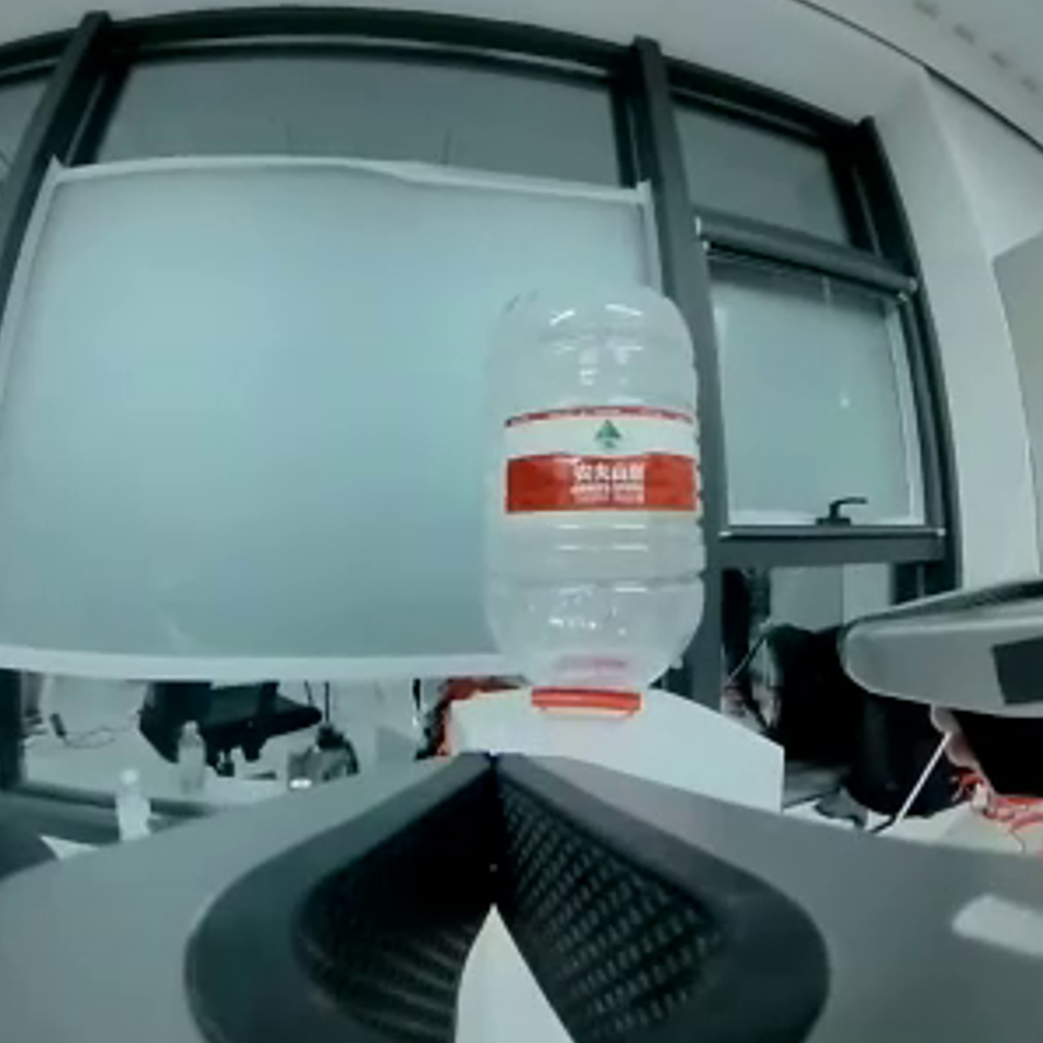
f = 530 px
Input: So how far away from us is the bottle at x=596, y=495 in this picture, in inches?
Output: I'd estimate 18.7 in.
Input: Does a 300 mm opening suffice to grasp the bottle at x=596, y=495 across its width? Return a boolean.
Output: true
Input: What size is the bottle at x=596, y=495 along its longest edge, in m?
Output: around 0.403 m
